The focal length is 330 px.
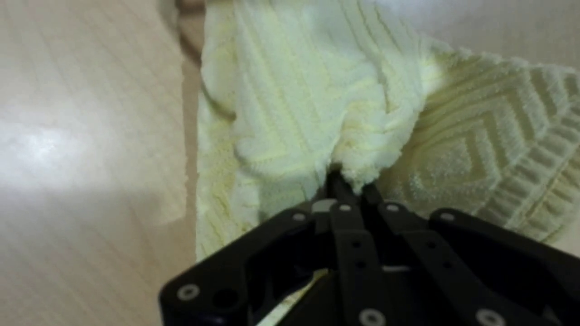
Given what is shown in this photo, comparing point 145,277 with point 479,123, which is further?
point 145,277

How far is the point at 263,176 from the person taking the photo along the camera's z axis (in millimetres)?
154

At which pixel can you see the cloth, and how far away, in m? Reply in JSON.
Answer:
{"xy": [294, 90], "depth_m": 0.158}

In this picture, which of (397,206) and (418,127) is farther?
(418,127)

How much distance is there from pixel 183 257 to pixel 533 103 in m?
0.21

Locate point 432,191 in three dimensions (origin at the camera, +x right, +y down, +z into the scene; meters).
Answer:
(0.073, 0.014, 0.171)

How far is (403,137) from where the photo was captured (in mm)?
183

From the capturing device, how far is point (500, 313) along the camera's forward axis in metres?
0.07

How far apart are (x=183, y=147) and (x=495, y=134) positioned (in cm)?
16.3

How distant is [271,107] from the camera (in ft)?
0.51

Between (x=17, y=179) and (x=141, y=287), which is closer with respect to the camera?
(x=17, y=179)

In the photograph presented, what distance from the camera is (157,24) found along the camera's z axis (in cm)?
17.3

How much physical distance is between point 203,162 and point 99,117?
60mm

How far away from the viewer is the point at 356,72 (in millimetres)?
172

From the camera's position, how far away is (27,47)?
165 mm

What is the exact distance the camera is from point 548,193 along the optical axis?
0.491 ft

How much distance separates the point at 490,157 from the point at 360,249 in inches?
4.08

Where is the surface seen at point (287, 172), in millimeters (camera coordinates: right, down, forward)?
(-2, 4, 156)
